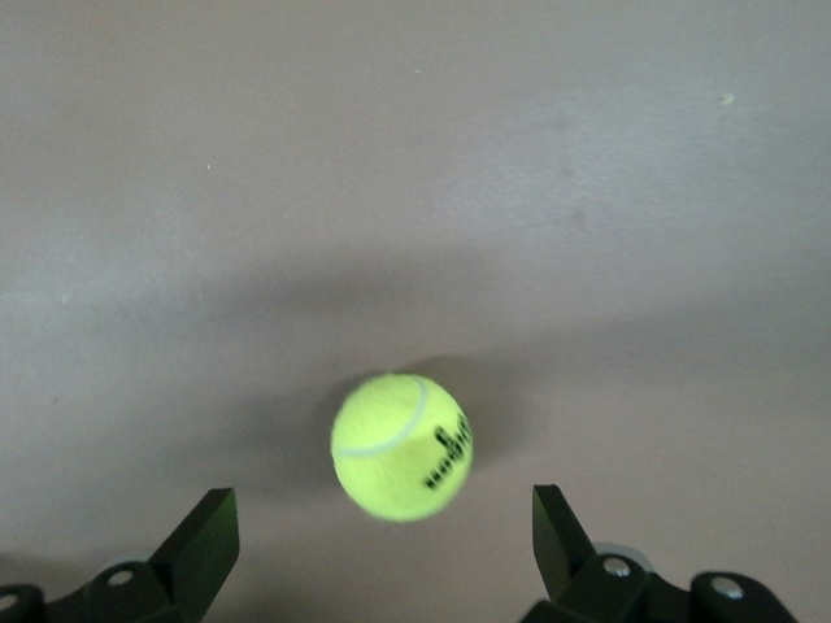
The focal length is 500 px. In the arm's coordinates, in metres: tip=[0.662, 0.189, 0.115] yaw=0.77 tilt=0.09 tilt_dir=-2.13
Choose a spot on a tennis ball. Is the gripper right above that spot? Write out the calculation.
Tennis ball: at (403, 441)
Where the gripper would land: (402, 435)
Offset right in the picture: about 0.000 m
Offset up in the picture: about -0.003 m
Picture right, in the arm's axes = (cos(yaw), sin(yaw)) = (cos(0.77), sin(0.77)) = (0.718, 0.696)
Picture up, in the arm's axes = (-sin(yaw), cos(yaw)) = (-0.696, 0.718)
Move = offset right * picture right + offset up * picture up = 0.000 * (0.718, 0.696) + (-0.003) * (-0.696, 0.718) = (0.002, -0.002) m
Target = tip + move = (0.662, 0.189) + (0.002, -0.002) = (0.664, 0.187) m
Length of the move = sqrt(0.002^2 + (-0.002)^2) = 0.003 m
Lined up (within 0.02 m)? 0.003 < 0.02, so yes
